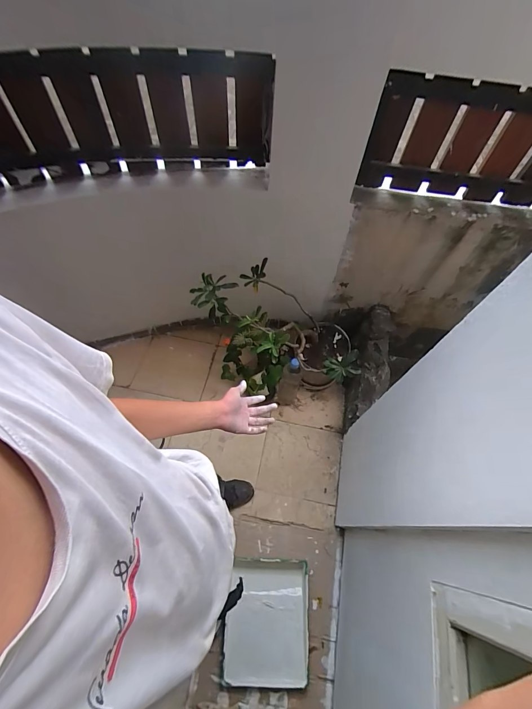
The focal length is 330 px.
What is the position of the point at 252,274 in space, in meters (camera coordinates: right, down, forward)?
(-0.050, -0.291, 1.187)

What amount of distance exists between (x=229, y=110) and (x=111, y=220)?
50.4 centimetres

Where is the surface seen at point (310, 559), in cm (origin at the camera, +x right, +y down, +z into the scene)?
(16.5, 76.4, 122.3)

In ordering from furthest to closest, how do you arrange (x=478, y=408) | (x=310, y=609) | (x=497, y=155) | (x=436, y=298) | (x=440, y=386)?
(x=436, y=298) > (x=310, y=609) > (x=497, y=155) > (x=440, y=386) > (x=478, y=408)

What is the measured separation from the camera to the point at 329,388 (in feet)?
5.165

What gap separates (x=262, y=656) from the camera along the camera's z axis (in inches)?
41.70

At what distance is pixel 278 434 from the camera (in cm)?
143.3

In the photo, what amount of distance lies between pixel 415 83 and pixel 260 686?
1.717 m

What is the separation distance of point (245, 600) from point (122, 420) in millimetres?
1124

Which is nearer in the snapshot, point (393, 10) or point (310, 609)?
point (393, 10)

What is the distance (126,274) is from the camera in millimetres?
1237

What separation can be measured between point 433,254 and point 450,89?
0.492 meters

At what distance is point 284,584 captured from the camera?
115.2 centimetres

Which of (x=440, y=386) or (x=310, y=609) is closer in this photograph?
(x=440, y=386)

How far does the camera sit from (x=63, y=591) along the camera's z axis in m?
0.189

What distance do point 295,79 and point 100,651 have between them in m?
1.010

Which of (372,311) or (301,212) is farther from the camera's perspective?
(372,311)

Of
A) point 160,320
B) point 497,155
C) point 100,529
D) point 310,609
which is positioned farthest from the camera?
point 160,320

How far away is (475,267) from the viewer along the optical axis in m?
1.180

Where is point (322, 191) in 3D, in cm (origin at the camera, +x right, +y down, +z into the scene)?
(18.0, -51.9, 104.3)

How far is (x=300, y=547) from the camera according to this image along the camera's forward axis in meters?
1.241

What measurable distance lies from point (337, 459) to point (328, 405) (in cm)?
24.5

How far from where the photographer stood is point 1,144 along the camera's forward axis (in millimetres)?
846
